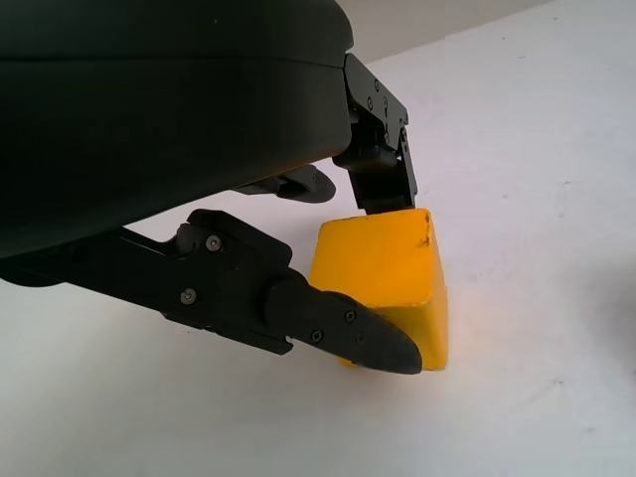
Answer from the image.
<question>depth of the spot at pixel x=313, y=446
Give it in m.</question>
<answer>Close to 0.143 meters.</answer>
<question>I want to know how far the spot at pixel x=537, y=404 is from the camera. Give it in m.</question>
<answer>0.130 meters or so.</answer>
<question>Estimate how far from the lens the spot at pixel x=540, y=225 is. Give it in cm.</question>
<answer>That's 18.3 centimeters.</answer>
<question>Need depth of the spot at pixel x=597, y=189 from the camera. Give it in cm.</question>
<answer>Looks like 18.8 centimeters.</answer>
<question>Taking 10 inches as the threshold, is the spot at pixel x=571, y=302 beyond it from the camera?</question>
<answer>No.</answer>
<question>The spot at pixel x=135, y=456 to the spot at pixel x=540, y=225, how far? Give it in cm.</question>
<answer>Looks like 20.8 centimeters.</answer>
